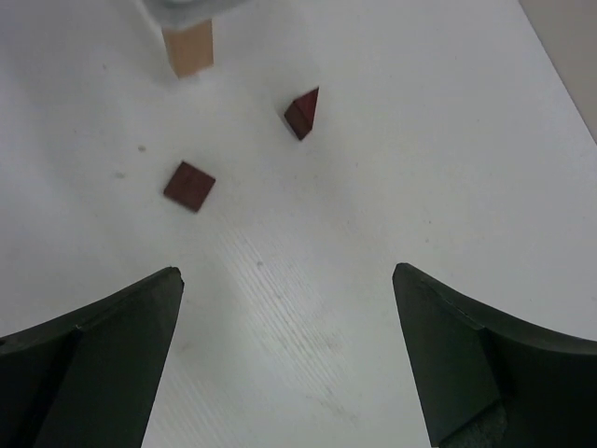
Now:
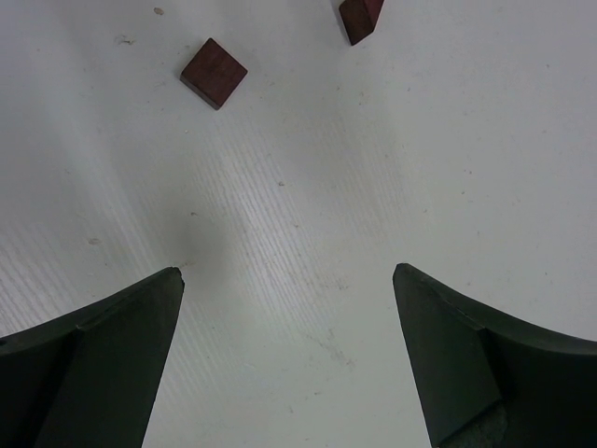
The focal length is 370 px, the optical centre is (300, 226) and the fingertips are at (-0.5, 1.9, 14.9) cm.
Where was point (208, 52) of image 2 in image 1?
[182, 172]
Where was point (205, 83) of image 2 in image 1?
[183, 195]
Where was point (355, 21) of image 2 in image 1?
[298, 123]
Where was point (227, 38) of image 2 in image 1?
[196, 158]
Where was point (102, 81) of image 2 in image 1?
[103, 208]
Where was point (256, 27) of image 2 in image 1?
[219, 144]
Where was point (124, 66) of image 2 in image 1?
[119, 194]
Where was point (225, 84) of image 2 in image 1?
[199, 193]
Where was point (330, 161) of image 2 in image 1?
[300, 236]
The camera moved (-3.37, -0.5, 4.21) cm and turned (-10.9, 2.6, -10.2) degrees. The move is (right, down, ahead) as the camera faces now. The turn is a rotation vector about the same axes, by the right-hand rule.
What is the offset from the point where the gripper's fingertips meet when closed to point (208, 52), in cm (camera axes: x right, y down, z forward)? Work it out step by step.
In image 1: (182, 172)
Lens distortion: small
With the camera's turn undone = (182, 172) rotated by (10.9, -2.6, 10.2) degrees = (175, 72)
Disparity in x = 175 − 208 = -33 px
Pixels from centre = 175 − 300 = -125 px
Depth = (focal length × move right − pixels from centre × move ahead) / disparity = (370 × (-3.37) − (-125) × 4.21) / (-33) = (-1246.9 − (-526.25)) / (-33) = -720.65 / (-33) = 21.8 cm
Right of the camera = (x − centre x) × depth / focal length = (208 − 300) × 21.8 / 370 = -5.4 cm
Down from the camera = (y − centre y) × depth / focal length = (52 − 226) × 21.8 / 370 = -10.3 cm
Offset = (right, down, depth) − fingertips = (-5.4, -10.3, 21.8) − (-0.5, 1.9, 14.9) = (-4.9, -12.2, 6.9) cm
If I closed now, would that point be between the fingertips? no
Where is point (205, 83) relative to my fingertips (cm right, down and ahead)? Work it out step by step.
In image 1: (183, 195)
Lens distortion: small
With the camera's turn undone = (183, 195) rotated by (10.9, -2.6, 10.2) degrees = (173, 98)
Disparity in x = 173 − 205 = -32 px
Pixels from centre = 173 − 300 = -127 px
Depth = (focal length × move right − pixels from centre × move ahead) / disparity = (370 × (-3.37) − (-127) × 4.21) / (-32) = (-1246.9 − (-534.67)) / (-32) = -712.23 / (-32) = 22.3 cm
Right of the camera = (x − centre x) × depth / focal length = (205 − 300) × 22.3 / 370 = -5.7 cm
Down from the camera = (y − centre y) × depth / focal length = (83 − 226) × 22.3 / 370 = -8.6 cm
Offset = (right, down, depth) − fingertips = (-5.7, -8.6, 22.3) − (-0.5, 1.9, 14.9) = (-5.2, -10.5, 7.4) cm
If I closed now, would that point be between the fingertips? no
